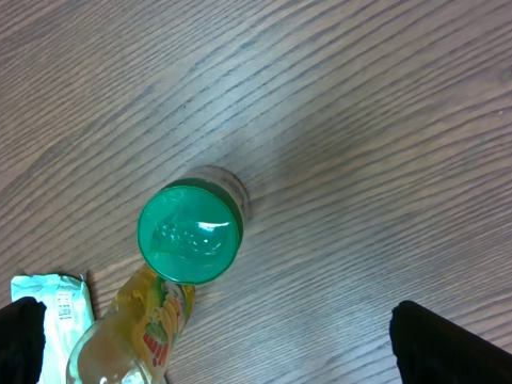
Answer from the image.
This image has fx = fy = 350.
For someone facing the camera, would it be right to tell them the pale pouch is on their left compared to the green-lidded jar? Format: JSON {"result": "no"}
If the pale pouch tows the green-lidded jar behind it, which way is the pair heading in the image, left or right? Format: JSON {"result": "left"}
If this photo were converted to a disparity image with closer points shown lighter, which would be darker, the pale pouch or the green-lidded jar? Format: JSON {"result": "the pale pouch"}
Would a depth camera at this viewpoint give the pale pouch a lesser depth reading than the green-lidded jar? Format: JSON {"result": "no"}
